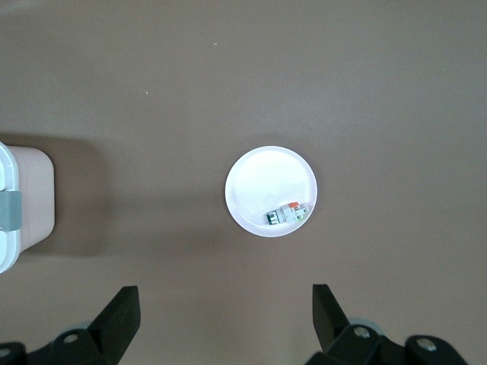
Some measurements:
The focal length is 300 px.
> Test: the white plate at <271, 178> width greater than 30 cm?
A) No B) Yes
A
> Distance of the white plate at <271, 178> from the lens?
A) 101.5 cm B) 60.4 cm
B
